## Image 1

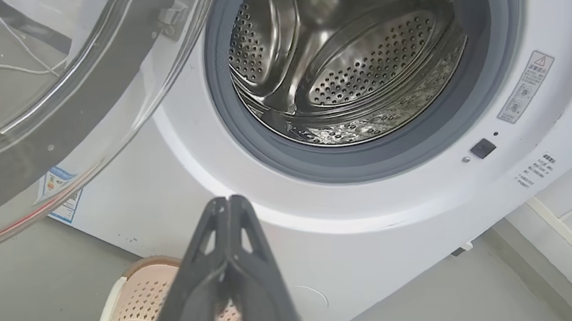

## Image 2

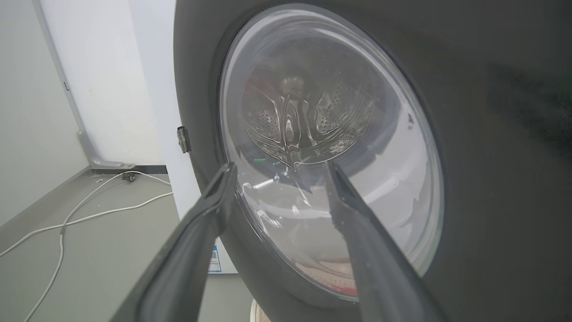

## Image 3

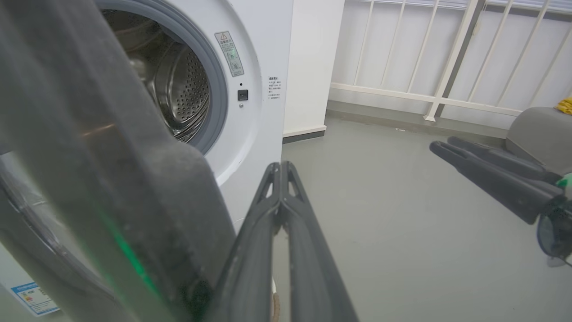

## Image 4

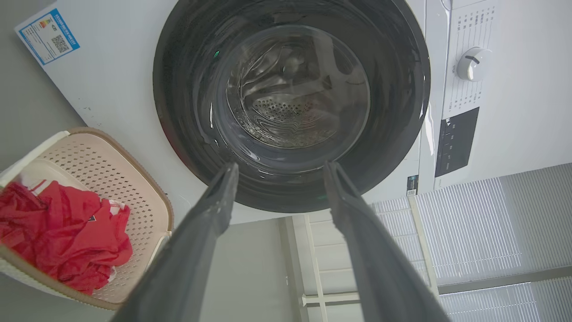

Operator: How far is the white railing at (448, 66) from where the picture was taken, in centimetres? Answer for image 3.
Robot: 149.3
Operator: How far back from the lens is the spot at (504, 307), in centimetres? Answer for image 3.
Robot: 58.4
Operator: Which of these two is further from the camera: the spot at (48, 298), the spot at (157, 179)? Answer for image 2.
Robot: spot at (157, 179)
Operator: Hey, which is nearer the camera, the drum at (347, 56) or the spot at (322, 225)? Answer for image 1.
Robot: spot at (322, 225)
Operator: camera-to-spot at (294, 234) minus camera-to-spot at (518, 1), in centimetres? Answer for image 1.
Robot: 15.7
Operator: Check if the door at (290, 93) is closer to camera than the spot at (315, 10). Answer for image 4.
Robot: no
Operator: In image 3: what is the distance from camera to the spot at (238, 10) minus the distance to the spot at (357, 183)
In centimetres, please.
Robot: -66.0
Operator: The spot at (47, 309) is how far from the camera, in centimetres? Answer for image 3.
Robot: 47.5
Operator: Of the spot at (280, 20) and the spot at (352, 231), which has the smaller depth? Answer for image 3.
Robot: spot at (280, 20)
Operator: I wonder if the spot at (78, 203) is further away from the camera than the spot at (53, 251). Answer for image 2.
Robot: yes
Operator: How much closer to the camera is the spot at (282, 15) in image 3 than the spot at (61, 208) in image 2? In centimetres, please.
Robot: 49.0
